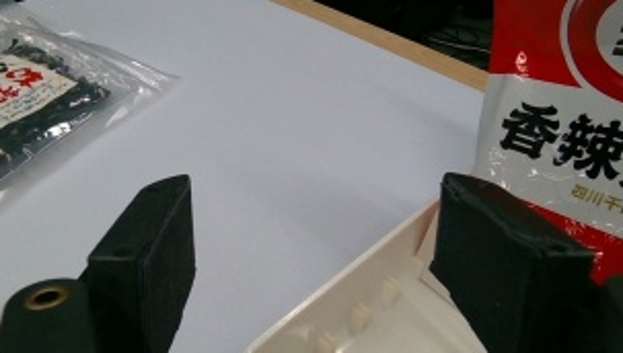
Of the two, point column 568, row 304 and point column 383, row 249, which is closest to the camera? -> Point column 568, row 304.
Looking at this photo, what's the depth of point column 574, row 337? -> Approximately 73 millimetres.
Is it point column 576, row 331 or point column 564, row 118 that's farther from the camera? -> Point column 564, row 118.
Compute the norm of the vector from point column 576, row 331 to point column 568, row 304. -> Approximately 4 millimetres.
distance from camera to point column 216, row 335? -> Approximately 232 millimetres.
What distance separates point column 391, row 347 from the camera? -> Approximately 233 millimetres.
